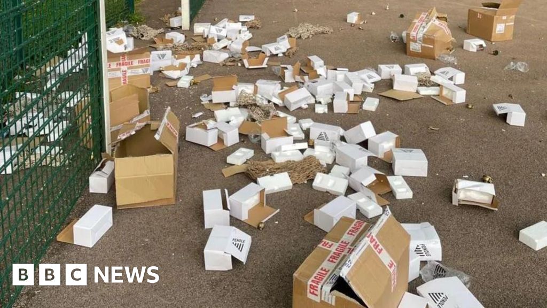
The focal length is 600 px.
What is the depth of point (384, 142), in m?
4.168
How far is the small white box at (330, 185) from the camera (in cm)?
367.6
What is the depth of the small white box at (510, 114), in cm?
468.0
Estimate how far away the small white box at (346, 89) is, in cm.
516.4
